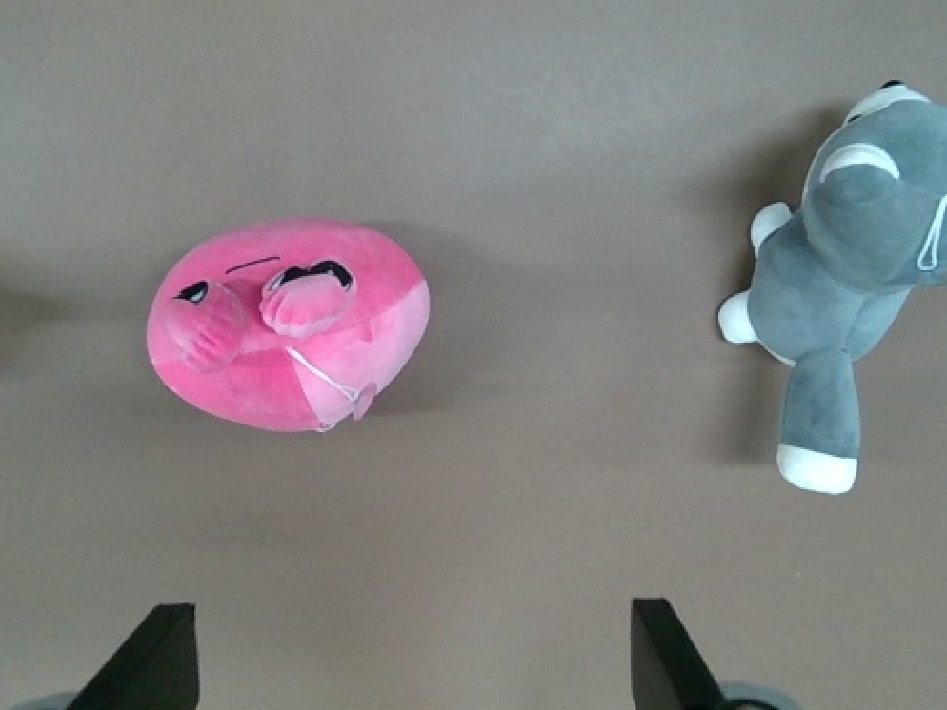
Prompt: I need to center on the pink toy at (282, 322). Shift left or right?
Response: left

Prompt: Using the camera on my hand, how far up or down is the pink toy at (282, 322) from where I point? Give it in cm. Number only. Count down as positive.
Response: -4.5

Prompt: how far in front of the tool tip is the pink toy at (282, 322), along the approach
Give it in cm. Number only.
Response: 23.6

